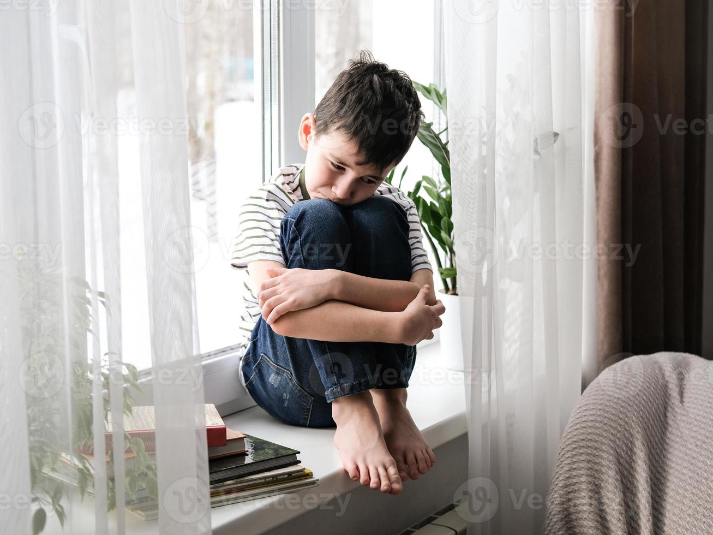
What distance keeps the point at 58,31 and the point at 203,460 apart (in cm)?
50

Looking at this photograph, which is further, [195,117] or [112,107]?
[195,117]

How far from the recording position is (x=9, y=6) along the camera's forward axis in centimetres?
66

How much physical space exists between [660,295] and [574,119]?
2.21 ft

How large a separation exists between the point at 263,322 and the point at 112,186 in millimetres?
476

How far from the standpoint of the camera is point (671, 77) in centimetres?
185

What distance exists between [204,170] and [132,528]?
55cm

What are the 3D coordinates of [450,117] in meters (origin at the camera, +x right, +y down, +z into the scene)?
(0.17, -0.27, 1.22)

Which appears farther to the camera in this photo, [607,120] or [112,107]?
[607,120]

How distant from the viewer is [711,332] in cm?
237

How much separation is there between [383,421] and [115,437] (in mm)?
519

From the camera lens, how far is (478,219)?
123 centimetres

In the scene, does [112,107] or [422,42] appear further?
[422,42]

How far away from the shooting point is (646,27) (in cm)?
174

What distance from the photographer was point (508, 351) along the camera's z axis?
4.34ft

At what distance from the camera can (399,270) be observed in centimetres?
118

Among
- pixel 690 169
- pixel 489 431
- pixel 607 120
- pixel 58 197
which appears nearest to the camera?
pixel 58 197

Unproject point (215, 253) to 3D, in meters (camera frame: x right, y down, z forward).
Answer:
(-0.25, -0.03, 1.25)

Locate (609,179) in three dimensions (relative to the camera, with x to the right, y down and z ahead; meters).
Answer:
(0.59, -0.21, 1.62)

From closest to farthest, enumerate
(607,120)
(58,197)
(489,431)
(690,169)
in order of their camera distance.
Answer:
(58,197), (489,431), (607,120), (690,169)

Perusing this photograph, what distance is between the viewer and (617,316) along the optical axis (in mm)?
1661

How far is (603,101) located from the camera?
5.27 ft

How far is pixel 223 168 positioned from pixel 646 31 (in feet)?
3.82
